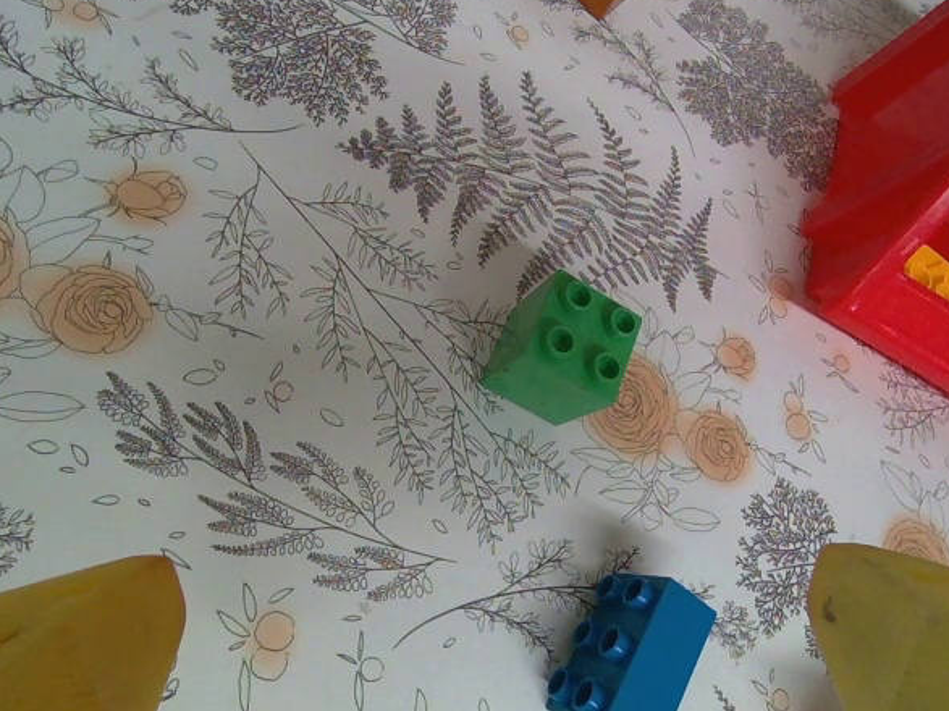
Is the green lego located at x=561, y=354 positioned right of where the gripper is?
yes
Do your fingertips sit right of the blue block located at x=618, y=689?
no
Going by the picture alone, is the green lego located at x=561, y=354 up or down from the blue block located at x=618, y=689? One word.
up
